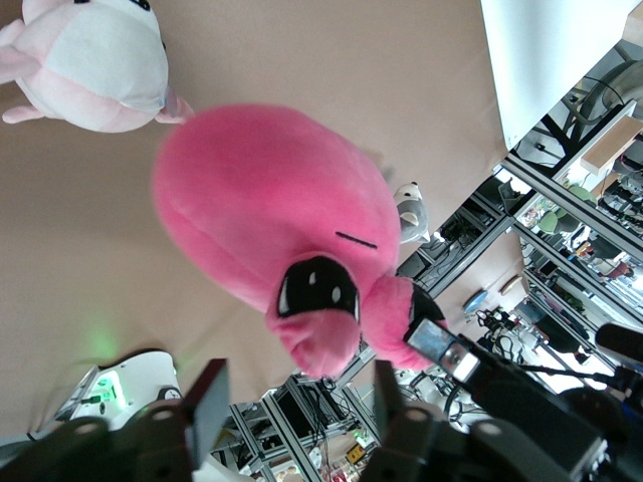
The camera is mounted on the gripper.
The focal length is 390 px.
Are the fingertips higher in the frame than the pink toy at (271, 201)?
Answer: No.
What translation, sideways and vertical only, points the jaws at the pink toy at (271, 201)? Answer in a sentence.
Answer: Shift it 0.031 m left and 0.084 m up.
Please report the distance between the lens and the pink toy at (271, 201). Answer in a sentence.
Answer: The depth is 0.301 m.
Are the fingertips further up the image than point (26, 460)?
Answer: Yes.
